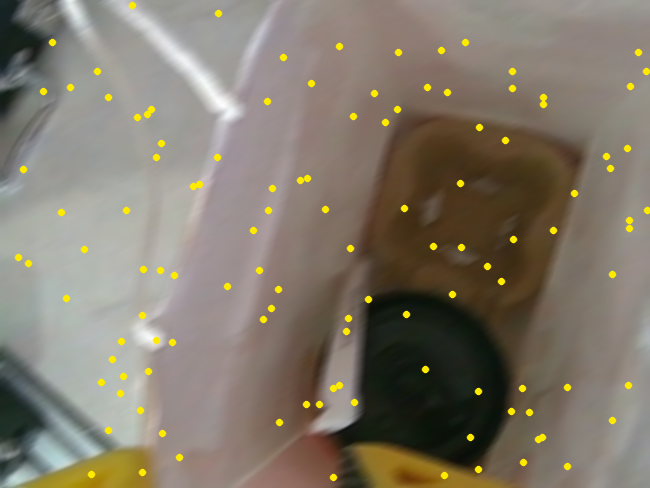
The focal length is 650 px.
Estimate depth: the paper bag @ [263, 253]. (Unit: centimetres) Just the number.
24
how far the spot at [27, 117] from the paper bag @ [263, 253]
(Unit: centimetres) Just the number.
37
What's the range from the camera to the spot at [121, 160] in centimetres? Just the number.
49
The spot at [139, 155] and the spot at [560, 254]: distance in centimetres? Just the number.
31
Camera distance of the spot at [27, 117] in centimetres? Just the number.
51
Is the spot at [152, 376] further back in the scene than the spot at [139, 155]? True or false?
false
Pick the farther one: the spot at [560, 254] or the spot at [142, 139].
spot at [142, 139]
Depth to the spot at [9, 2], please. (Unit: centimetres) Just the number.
45
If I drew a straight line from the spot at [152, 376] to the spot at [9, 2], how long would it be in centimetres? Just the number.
39
